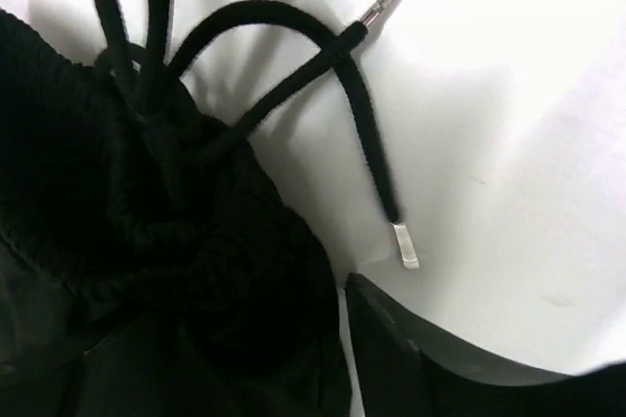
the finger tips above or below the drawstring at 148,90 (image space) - Below.
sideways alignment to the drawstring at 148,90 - 28 millimetres to the left.
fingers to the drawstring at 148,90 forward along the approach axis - 20 millimetres.
